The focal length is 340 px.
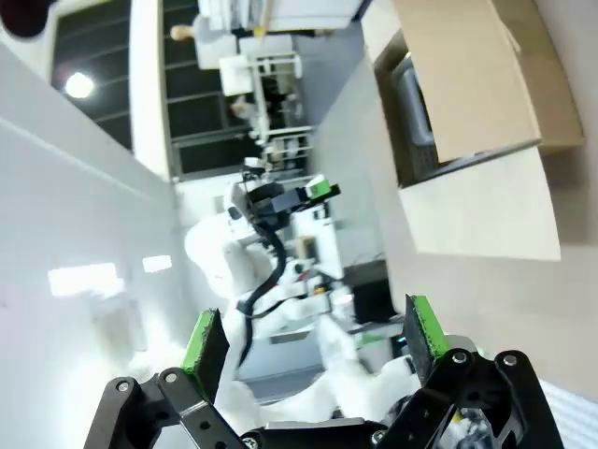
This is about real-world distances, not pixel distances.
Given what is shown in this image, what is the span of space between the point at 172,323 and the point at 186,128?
301.6cm

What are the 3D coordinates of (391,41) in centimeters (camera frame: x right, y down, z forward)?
(15.4, -32.9, 51.3)

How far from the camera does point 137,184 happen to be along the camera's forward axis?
3.944 metres

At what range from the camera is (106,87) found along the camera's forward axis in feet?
14.942

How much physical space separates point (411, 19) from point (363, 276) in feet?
5.998

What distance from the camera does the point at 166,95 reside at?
4947mm

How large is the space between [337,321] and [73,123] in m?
2.734

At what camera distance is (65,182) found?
87.54 inches

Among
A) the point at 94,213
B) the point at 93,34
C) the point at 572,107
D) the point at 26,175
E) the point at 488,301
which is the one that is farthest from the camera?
the point at 93,34

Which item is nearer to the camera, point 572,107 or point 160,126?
point 572,107

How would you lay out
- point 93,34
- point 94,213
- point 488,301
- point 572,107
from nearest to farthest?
point 572,107, point 488,301, point 94,213, point 93,34

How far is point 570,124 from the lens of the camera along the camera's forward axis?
289 mm

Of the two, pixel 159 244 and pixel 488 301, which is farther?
pixel 159 244

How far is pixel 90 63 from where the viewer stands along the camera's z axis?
444.3 cm

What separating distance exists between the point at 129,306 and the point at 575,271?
3.549 m

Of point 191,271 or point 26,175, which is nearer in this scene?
point 26,175

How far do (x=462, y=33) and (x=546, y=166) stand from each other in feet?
0.677

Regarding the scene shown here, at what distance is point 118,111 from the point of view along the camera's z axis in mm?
4638

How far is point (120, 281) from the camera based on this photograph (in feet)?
9.810

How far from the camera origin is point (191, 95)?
502.1 cm

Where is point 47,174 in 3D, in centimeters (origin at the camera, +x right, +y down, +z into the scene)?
(-186.7, -41.3, 195.0)

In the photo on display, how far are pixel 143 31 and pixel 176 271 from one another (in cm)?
409.7

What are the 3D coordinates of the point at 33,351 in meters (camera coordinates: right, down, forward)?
(-1.610, 0.714, 1.465)
